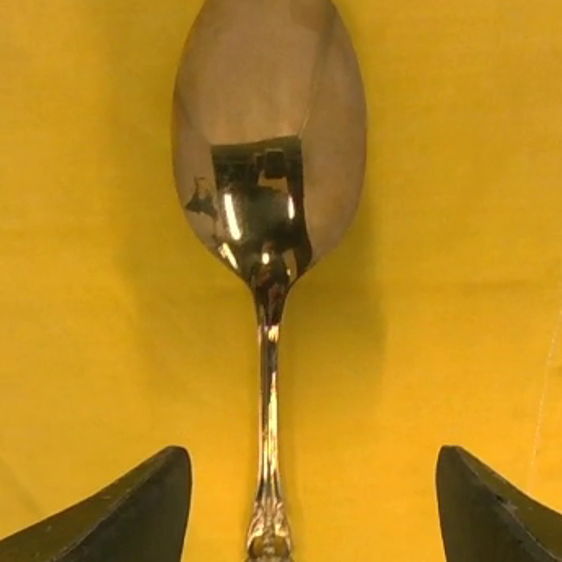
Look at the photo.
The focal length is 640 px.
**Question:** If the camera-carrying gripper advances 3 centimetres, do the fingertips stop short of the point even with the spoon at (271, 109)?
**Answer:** Yes.

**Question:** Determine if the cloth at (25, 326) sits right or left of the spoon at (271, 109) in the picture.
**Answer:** left

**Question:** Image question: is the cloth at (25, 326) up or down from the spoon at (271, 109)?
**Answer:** down

